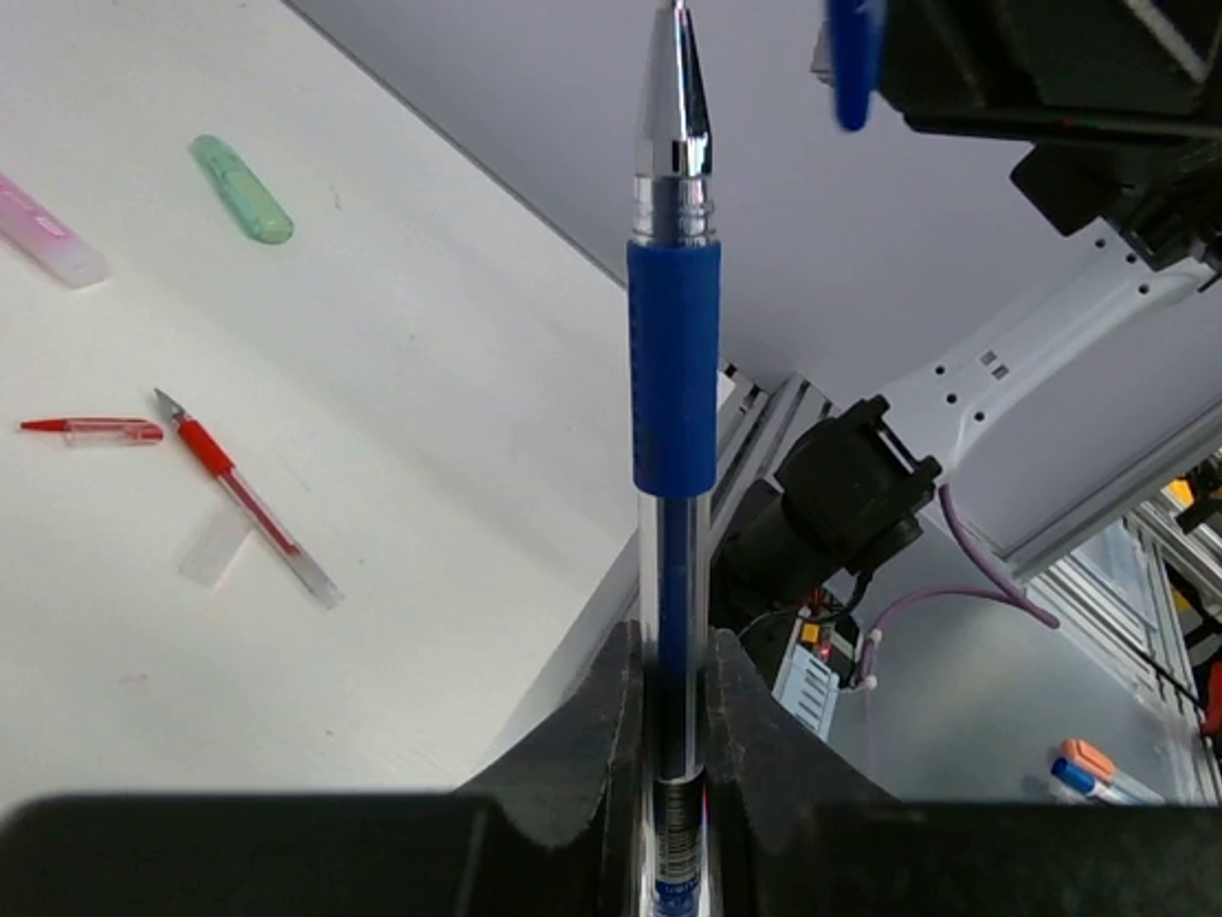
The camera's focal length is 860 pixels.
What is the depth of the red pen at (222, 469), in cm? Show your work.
Actual size ≈ 13.6 cm
Opposite edges: (155, 389), (337, 604)
Size in pixels = √((337 - 155)² + (604 - 389)²) = 282 px
Depth = focal length · actual size / size in pixels = 860 · 13.6 / 282 = 41.5 cm
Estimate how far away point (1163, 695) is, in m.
0.90
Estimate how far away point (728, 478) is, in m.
0.69
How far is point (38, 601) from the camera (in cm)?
32.1
